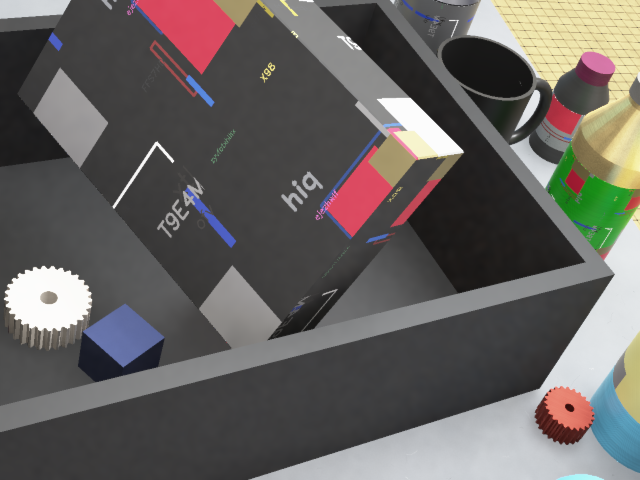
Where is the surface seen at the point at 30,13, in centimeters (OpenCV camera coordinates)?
(-24.2, -19.0, 88.2)

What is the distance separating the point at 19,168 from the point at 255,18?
0.28 metres

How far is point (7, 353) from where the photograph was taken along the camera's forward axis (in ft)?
2.10

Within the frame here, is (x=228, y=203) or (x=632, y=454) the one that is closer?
(x=228, y=203)

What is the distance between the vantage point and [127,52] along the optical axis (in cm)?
59.7

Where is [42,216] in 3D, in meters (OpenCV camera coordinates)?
(-0.191, -0.016, 0.724)

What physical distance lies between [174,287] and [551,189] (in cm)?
29.1

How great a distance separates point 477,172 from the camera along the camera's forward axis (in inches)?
28.66

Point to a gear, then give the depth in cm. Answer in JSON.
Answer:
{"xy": [564, 415], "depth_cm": 69.6}

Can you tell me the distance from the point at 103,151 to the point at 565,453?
1.170ft

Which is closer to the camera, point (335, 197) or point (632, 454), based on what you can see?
point (335, 197)

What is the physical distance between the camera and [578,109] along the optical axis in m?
0.88

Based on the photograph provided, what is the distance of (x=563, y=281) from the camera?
632 mm

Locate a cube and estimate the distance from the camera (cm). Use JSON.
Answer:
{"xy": [119, 346], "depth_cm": 62.2}

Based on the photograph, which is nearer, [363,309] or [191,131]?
[191,131]

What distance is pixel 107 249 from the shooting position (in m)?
0.72

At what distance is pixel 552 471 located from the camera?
68.4 cm

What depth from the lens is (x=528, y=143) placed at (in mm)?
929

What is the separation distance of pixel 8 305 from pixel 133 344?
0.08 m
